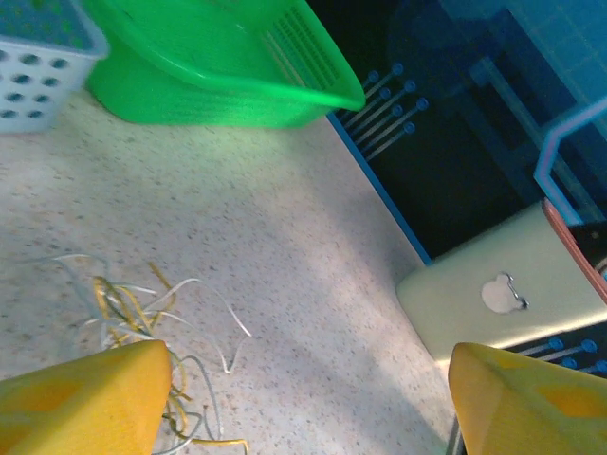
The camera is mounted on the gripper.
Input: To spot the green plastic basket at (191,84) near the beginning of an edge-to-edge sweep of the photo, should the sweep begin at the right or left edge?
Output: left
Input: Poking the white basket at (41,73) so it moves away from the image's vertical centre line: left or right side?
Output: right
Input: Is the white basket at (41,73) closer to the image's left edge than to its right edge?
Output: yes
